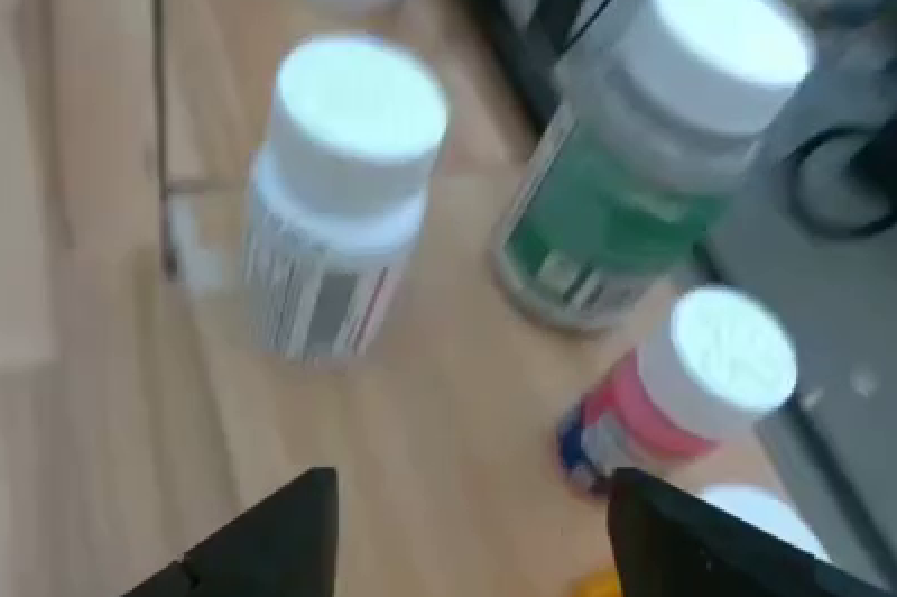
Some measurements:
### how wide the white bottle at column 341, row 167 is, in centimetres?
4.8 cm

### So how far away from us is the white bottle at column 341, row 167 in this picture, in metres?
0.171 m

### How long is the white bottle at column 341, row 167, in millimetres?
97 mm

